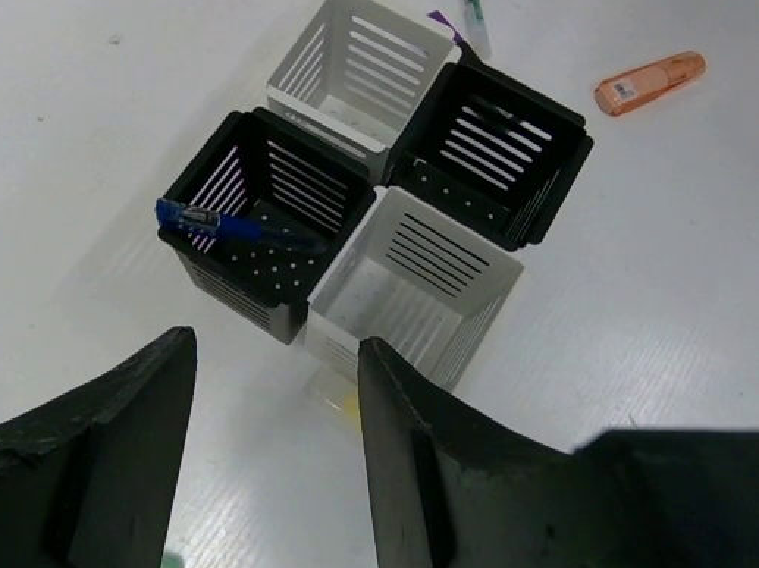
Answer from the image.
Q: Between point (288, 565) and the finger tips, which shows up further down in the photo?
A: point (288, 565)
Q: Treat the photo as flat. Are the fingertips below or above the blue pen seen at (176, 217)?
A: below
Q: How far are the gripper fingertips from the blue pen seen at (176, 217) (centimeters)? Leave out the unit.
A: 14.1
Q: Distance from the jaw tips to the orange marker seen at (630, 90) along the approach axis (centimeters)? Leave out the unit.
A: 28.2
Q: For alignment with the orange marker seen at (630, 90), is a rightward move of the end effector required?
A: yep
